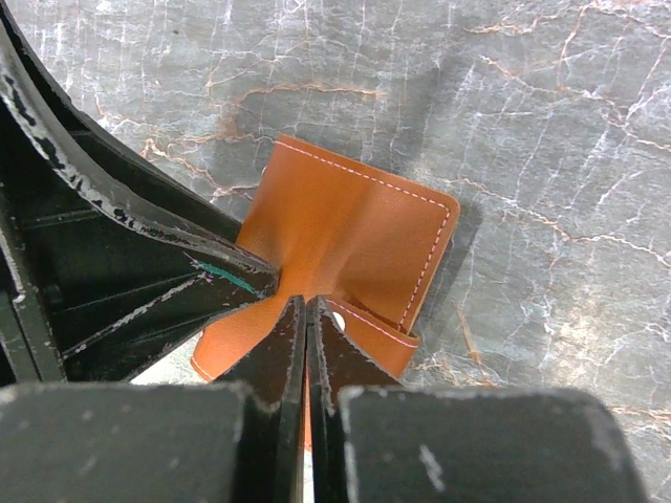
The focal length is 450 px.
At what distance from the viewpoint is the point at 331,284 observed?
0.537 ft

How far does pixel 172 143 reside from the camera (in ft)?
0.686

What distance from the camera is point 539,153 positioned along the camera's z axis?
0.498 feet

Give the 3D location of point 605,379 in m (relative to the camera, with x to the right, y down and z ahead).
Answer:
(0.085, 0.040, 0.146)

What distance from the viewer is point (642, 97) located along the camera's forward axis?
14.1cm

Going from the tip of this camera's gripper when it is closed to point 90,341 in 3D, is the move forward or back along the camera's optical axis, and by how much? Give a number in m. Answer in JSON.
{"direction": "back", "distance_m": 0.032}

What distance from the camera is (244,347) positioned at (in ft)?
0.595

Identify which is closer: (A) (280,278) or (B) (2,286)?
(B) (2,286)

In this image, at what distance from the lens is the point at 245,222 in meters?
0.181

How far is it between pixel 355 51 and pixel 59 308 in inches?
5.35

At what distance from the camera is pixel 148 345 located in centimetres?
14.2

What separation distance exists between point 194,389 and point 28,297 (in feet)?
0.266

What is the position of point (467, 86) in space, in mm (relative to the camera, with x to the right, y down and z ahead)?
(46, -57, 160)

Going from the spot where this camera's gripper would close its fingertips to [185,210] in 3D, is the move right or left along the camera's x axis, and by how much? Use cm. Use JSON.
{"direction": "left", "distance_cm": 4.5}

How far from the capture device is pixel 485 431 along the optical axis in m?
0.032

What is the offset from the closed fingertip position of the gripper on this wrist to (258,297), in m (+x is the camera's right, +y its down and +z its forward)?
(-0.019, 0.000, 0.017)

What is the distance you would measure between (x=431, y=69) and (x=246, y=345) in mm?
126

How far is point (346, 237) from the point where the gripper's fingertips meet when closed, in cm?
2.8

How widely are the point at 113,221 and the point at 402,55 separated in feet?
0.386

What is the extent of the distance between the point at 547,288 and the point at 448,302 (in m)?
0.032

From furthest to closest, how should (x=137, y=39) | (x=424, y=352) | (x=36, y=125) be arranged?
1. (x=137, y=39)
2. (x=424, y=352)
3. (x=36, y=125)

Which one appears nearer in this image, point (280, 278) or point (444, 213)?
point (444, 213)

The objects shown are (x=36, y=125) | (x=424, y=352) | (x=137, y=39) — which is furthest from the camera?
(x=137, y=39)

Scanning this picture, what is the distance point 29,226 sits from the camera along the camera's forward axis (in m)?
0.095

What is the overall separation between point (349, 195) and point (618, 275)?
0.088 meters

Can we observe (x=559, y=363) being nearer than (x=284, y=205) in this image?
Yes

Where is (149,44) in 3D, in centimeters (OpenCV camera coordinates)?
(-9.0, -10.0, 21.4)
